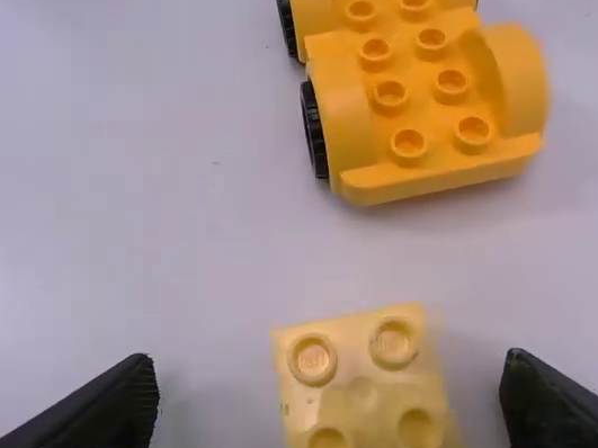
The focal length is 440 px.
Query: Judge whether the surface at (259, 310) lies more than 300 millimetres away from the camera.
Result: no
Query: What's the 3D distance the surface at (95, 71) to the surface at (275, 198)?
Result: about 86 millimetres
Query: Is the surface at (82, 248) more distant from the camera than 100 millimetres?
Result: yes
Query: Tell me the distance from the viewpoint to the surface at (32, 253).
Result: about 129 millimetres
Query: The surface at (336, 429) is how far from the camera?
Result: about 80 millimetres
